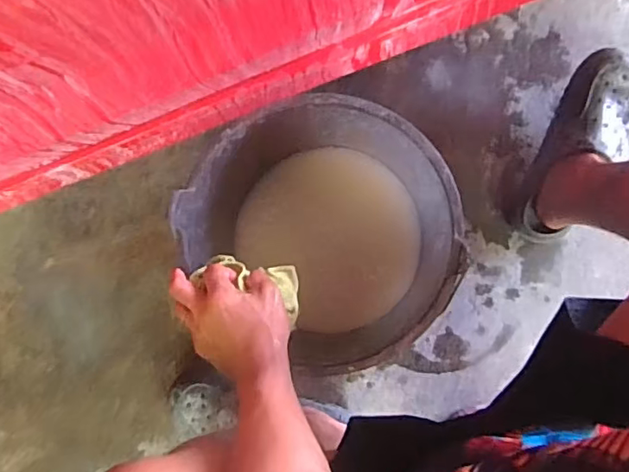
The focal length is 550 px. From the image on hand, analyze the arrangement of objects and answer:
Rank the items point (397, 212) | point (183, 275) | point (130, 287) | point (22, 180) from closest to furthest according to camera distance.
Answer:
point (183, 275) < point (22, 180) < point (397, 212) < point (130, 287)

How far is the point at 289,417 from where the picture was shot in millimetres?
493

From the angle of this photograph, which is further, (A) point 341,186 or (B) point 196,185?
(A) point 341,186

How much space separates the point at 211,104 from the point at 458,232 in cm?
32.0

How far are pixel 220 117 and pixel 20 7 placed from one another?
336 millimetres

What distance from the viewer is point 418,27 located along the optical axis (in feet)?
2.13

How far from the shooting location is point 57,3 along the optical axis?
0.37 m

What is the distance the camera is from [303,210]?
0.87 m

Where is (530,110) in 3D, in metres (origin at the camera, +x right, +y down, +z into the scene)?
(0.342, -0.199, 0.872)

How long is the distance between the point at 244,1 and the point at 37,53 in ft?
0.55

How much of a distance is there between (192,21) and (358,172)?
40.2cm

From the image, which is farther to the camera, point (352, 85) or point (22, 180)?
point (352, 85)

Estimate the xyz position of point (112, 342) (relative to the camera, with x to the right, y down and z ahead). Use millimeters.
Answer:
(-323, 171, 894)

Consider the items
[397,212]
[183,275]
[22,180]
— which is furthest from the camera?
[397,212]

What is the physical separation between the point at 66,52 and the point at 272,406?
0.34m

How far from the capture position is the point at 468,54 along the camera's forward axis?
881 mm

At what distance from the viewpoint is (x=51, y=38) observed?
412mm

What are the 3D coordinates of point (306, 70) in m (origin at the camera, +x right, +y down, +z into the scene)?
(-0.009, -0.195, 0.655)

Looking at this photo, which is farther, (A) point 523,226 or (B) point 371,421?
(A) point 523,226

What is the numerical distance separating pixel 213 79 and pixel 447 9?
286 millimetres

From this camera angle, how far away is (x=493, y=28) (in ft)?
2.90

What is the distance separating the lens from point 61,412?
88.4 cm

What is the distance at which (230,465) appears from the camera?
474mm
